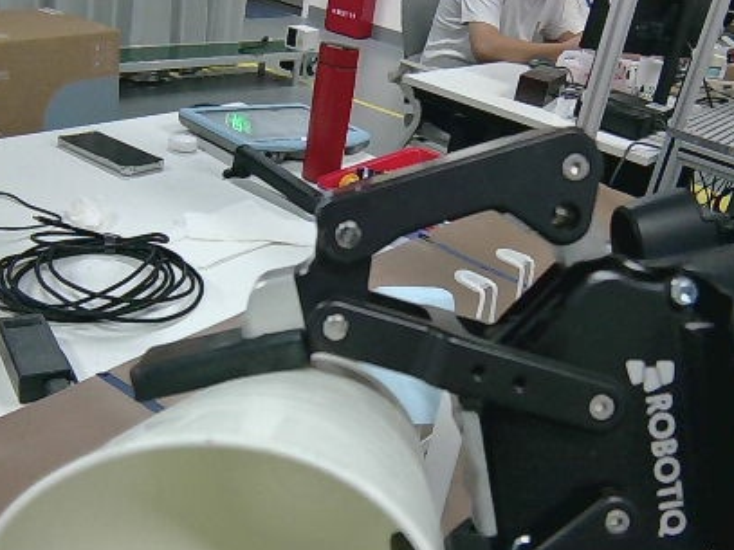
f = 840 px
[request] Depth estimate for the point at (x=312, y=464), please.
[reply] Roughly 13.4 cm.
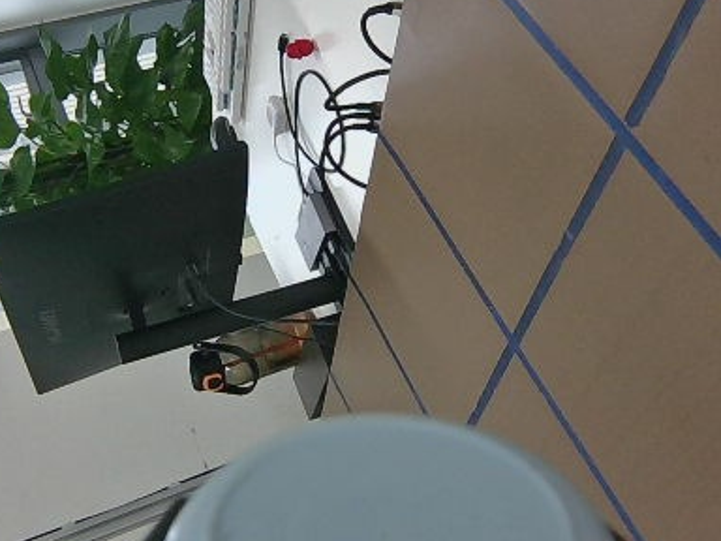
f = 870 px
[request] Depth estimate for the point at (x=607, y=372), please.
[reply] Roughly 59.3 cm.
